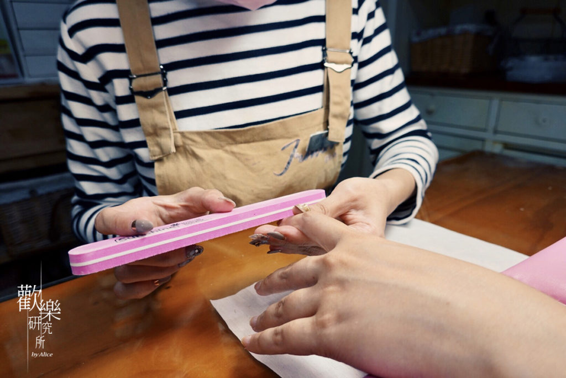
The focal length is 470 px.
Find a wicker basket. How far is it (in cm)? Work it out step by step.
Pixel: (451, 52)
Edges: (410, 53), (493, 57)
Span in the image = √((493 − 410)² + (57 − 53)²) = 83 px
Physical span ≈ 22.3 cm
Distance = focal length × physical span / span in the image = 470 × 22.3 / 83 = 126.3 cm
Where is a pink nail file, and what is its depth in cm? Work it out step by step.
Pixel: (184, 234)
Edges: (71, 263), (324, 195)
Span in the image = √((324 − 71)² + (263 − 195)²) = 262 px
Physical span ≈ 19.6 cm
Distance = focal length × physical span / span in the image = 470 × 19.6 / 262 = 35.2 cm
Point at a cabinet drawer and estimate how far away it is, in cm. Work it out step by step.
Pixel: (452, 110)
Edges: (413, 101), (487, 115)
Span in the image = √((487 − 413)² + (115 − 101)²) = 75 px
Physical span ≈ 19.5 cm
Distance = focal length × physical span / span in the image = 470 × 19.5 / 75 = 122.2 cm
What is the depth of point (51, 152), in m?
1.151
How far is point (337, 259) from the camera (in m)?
0.329
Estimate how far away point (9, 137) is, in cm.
107.7
